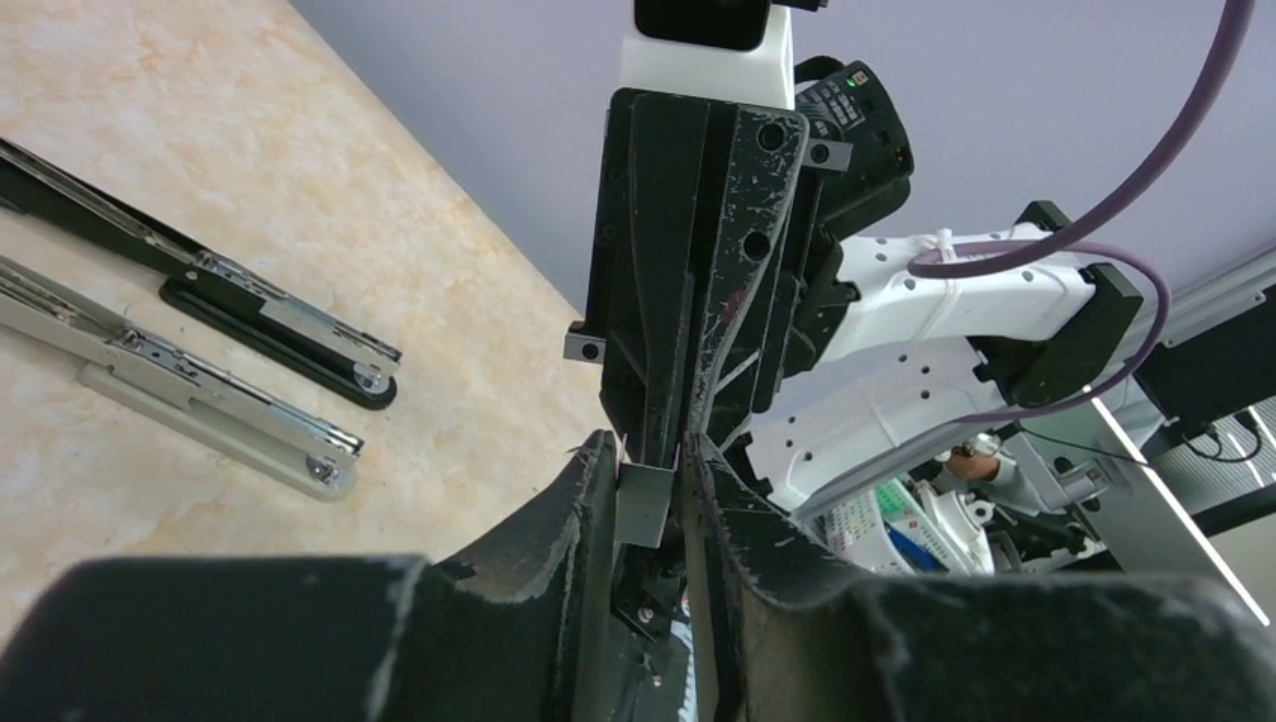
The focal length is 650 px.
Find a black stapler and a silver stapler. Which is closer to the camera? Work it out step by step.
Black stapler: at (226, 294), depth ≈ 40.2 cm
Silver stapler: at (166, 391), depth ≈ 34.7 cm
Comparison: 34.7 < 40.2
Closer: silver stapler
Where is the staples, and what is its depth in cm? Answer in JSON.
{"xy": [644, 504], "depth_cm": 15.8}
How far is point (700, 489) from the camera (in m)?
0.12
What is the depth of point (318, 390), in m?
0.44
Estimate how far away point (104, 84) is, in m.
0.44
